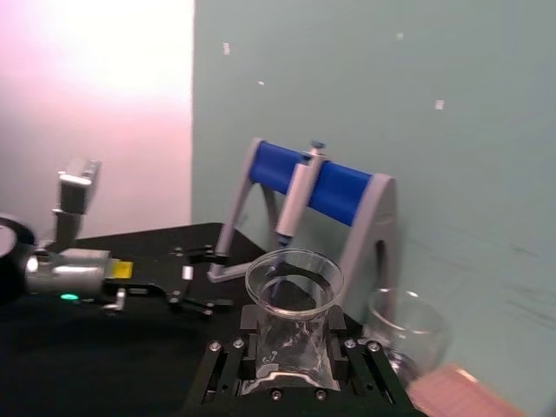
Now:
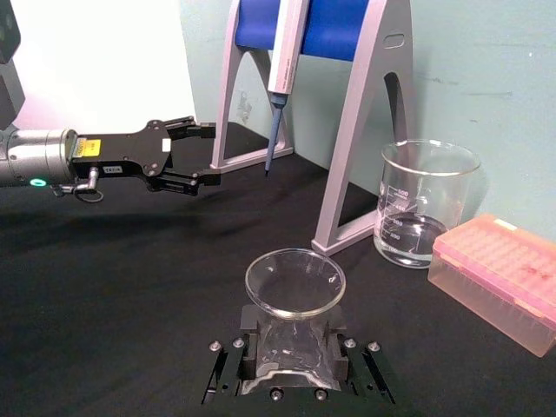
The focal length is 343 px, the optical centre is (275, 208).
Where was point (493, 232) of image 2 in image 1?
[458, 382]
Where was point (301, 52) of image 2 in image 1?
[308, 205]
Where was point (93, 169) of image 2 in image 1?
[121, 290]
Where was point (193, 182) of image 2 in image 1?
[208, 312]
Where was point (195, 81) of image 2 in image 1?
[197, 179]
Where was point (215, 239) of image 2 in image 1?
hidden
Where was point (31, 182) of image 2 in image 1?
[63, 295]
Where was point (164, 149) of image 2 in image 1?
[184, 277]
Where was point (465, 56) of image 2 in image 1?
[436, 231]
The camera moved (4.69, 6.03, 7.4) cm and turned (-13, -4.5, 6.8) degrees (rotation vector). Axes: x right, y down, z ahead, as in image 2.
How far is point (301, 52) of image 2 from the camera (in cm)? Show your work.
Match in image 1: (308, 205)
Lens distortion: small
Corrected for the turn = (308, 205) rotated by (13, 4.5, -6.8) degrees = (332, 120)
Shift in y = 120 - 52 = 68 px
Pixels from centre = 120 - 208 = -88 px
Depth = (focal length * move down - pixels from centre * move ahead) / shift = (343 * 6.03 - (-88) * 7.4) / 68 = (2068.29 - (-651.2)) / 68 = 2719.49 / 68 = 40.0 cm
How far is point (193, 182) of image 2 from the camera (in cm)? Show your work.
Match in image 1: (208, 312)
Lens distortion: small
Corrected for the turn = (208, 312) rotated by (13, 4.5, -6.8) degrees = (245, 236)
Shift in y = 236 - 182 = 54 px
Pixels from centre = 236 - 208 = 28 px
Depth = (focal length * move down - pixels from centre * move ahead) / shift = (343 * 6.03 - 28 * 7.4) / 54 = (2068.29 - 207.2) / 54 = 1861.09 / 54 = 34.5 cm
